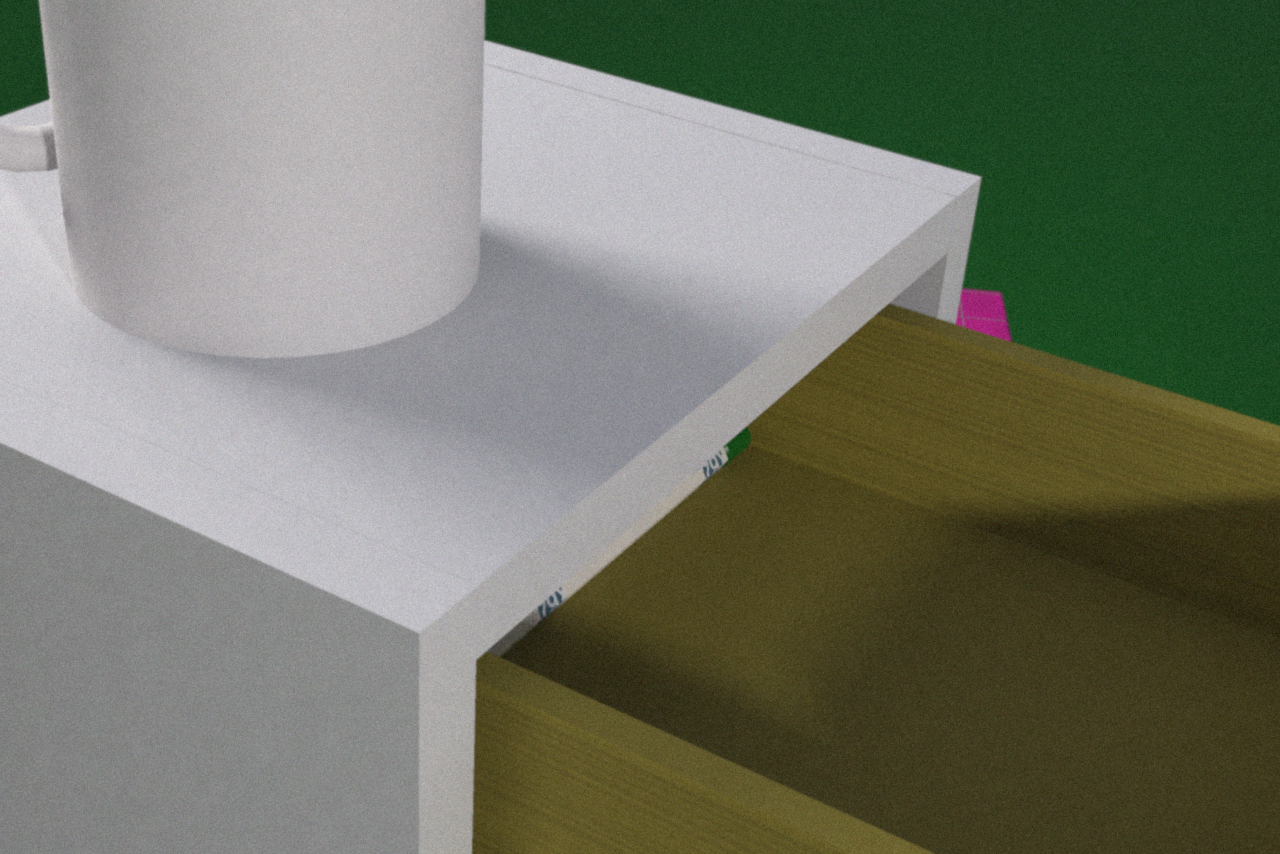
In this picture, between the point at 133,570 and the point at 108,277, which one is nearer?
the point at 133,570

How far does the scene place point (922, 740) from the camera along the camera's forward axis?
1.300ft

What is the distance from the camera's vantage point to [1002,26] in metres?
4.539

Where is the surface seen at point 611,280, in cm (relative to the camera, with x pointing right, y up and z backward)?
(-0.6, 3.3, -40.1)

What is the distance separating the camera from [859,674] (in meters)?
0.415

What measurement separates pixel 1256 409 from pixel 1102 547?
2591 mm

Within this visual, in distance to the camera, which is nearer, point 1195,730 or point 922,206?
point 1195,730

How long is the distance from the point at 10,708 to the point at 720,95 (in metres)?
3.712

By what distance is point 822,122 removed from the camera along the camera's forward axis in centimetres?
387.2

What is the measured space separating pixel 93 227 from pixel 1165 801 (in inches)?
10.10

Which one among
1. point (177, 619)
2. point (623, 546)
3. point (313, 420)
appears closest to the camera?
point (177, 619)

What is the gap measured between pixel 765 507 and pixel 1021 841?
13.0 cm

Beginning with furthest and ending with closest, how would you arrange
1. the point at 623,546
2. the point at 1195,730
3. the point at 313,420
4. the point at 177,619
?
the point at 623,546 → the point at 1195,730 → the point at 313,420 → the point at 177,619

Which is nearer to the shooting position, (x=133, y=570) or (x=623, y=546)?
(x=133, y=570)

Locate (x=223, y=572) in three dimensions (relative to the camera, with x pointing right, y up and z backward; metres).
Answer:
(-0.072, -0.025, -0.306)

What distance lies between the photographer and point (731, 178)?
1.495 feet

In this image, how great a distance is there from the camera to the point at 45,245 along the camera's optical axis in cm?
39.7

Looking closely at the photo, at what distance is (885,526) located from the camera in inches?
18.48

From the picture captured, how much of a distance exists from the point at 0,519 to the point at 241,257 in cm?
6.8

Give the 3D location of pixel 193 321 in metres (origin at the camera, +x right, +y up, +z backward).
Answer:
(-0.090, 0.021, -0.357)

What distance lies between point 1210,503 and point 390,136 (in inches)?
8.67

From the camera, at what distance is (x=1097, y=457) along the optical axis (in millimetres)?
444

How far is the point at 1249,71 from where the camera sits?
14.300ft
